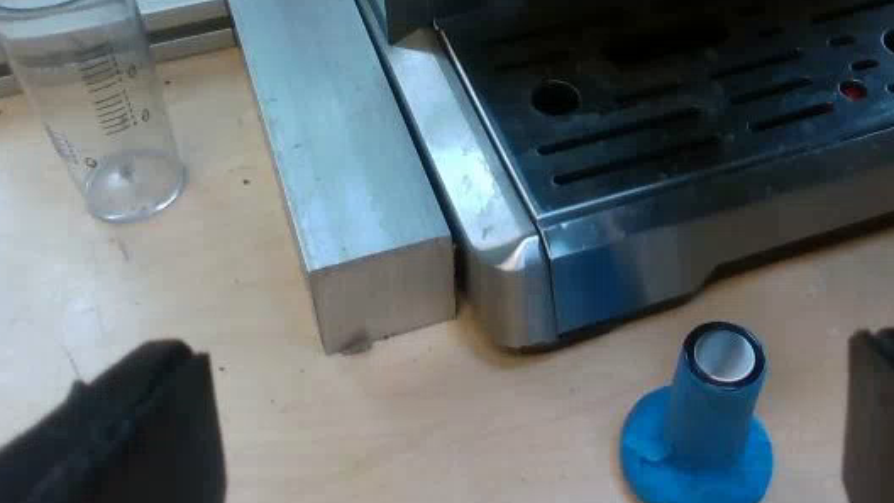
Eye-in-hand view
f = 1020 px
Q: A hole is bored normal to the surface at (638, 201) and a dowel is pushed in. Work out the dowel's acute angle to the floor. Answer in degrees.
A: 79°.
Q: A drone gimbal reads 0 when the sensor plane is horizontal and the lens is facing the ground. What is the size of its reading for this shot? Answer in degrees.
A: 38°.
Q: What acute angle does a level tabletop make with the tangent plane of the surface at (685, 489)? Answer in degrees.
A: 33°.
